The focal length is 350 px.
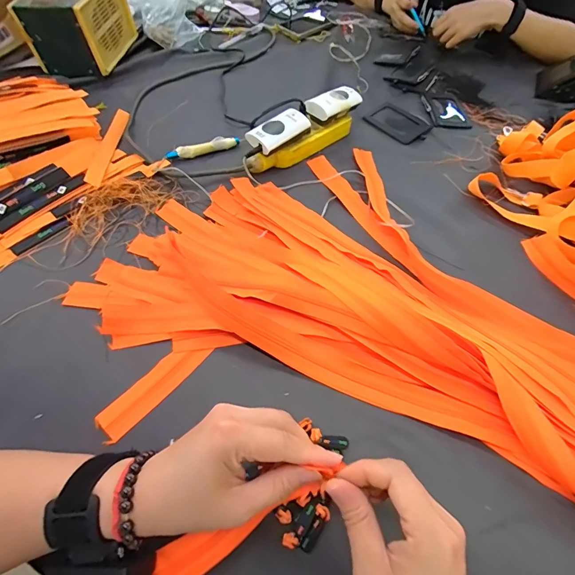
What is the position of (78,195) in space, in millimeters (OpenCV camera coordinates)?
(-294, -130, 489)

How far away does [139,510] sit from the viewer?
226 millimetres

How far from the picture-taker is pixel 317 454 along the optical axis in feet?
0.80

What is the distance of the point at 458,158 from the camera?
59.5 centimetres

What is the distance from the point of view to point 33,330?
385 millimetres

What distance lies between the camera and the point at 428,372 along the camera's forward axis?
358 millimetres

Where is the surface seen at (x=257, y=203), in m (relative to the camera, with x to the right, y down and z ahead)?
(-0.045, -0.123, 0.510)

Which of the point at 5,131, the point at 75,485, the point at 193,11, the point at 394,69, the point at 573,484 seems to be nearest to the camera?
the point at 75,485

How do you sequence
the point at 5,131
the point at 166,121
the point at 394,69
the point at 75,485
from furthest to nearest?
the point at 394,69
the point at 166,121
the point at 5,131
the point at 75,485

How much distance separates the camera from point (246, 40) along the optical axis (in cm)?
80.4

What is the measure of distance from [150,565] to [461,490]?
0.875 feet

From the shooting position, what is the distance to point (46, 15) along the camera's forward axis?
617 millimetres

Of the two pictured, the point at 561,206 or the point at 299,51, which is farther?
the point at 299,51

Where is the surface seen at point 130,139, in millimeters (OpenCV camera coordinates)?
(-260, -245, 574)

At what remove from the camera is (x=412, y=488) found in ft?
0.71

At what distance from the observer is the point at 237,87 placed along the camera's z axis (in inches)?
27.84

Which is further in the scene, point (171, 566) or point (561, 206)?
point (561, 206)

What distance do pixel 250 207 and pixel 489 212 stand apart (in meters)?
0.36

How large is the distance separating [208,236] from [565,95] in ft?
2.42

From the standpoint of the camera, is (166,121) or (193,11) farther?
(193,11)

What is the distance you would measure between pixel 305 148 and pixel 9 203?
428 mm

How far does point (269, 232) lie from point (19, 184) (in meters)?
0.34

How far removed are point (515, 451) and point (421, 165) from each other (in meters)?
0.44
